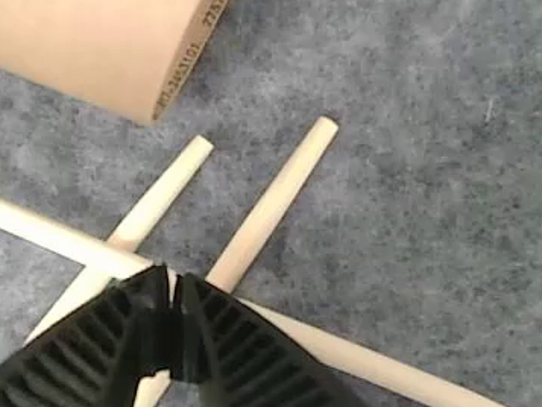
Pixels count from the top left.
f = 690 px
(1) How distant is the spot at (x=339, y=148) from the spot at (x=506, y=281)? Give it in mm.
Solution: Best guess: 42 millimeters.
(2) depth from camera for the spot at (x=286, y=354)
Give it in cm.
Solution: The depth is 10.7 centimeters.
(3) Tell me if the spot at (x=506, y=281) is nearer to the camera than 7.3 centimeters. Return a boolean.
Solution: False
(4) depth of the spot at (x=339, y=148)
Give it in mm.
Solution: The camera is 144 millimeters from the spot at (x=339, y=148).
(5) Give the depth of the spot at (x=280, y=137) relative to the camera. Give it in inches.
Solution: Maybe 5.7 inches.
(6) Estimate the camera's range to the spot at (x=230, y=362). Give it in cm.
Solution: The depth is 10.6 centimeters.
